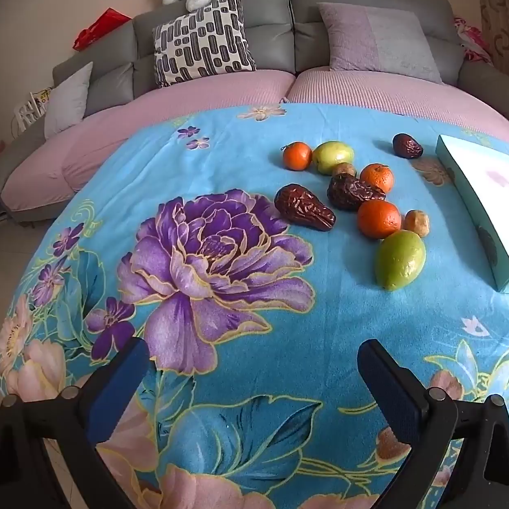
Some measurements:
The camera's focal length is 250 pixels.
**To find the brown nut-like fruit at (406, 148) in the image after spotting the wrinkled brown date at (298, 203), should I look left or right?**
right

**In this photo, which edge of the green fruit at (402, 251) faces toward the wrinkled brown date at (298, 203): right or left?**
left

